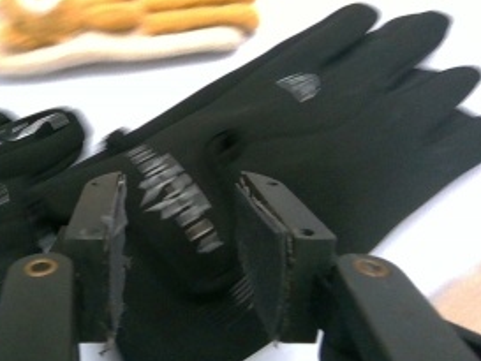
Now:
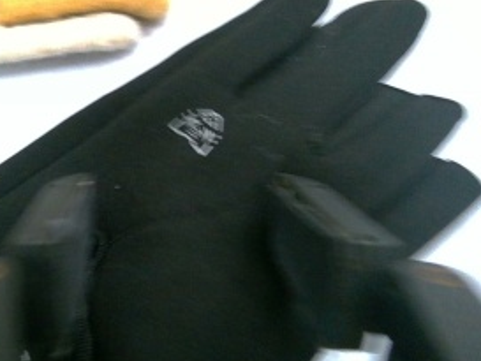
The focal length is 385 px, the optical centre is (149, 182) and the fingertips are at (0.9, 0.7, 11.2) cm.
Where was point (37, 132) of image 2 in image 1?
[186, 94]
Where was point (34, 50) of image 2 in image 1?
[172, 50]
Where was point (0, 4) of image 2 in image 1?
[148, 22]
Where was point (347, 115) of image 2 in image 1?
[401, 78]
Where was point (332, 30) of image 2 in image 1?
[383, 31]
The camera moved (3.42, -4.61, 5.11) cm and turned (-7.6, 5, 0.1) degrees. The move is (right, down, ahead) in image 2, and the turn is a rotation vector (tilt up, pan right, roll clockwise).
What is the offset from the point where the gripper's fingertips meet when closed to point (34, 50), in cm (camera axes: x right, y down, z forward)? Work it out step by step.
In image 1: (172, 50)
Lens distortion: small
Corrected for the turn = (172, 50) rotated by (7.6, -5, -0.1) degrees = (138, -10)
Parallax in x = 138 − 34 = 104 px
Pixels from centre = 138 − 149 = -11 px
Depth = (focal length × move right − pixels from centre × move ahead) ÷ parallax = (385 × 3.42 − (-11) × 5.11) ÷ 104 = (1316.7 − (-56.21)) ÷ 104 = 1372.91 ÷ 104 = 13.2 cm
Right of the camera = (x − centre x) × depth ÷ focal length = (34 − 149) × 13.2 ÷ 385 = -3.9 cm
Down from the camera = (y − centre y) × depth ÷ focal length = (50 − 182) × 13.2 ÷ 385 = -4.5 cm
From the fingertips = (right, down, depth) − fingertips = (-3.9, -4.5, 13.2) − (0.9, 0.7, 11.2) = (-4.8, -5.2, 2.0) cm
Between the fingers? no
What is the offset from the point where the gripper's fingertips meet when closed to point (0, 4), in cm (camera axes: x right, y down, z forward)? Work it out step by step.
In image 1: (148, 22)
Lens distortion: small
Corrected for the turn = (148, 22) rotated by (7.6, -5, -0.1) degrees = (113, -43)
Parallax in x = 113 − 0 = 113 px
Pixels from centre = 113 − 149 = -36 px
Depth = (focal length × move right − pixels from centre × move ahead) ÷ parallax = (385 × 3.42 − (-36) × 5.11) ÷ 113 = (1316.7 − (-183.96)) ÷ 113 = 1500.66 ÷ 113 = 13.3 cm
Right of the camera = (x − centre x) × depth ÷ focal length = (0 − 149) × 13.3 ÷ 385 = -5.1 cm
Down from the camera = (y − centre y) × depth ÷ focal length = (4 − 182) × 13.3 ÷ 385 = -6.1 cm
From the fingertips = (right, down, depth) − fingertips = (-5.1, -6.1, 13.3) − (0.9, 0.7, 11.2) = (-6.0, -6.8, 2.1) cm
Between the fingers? no
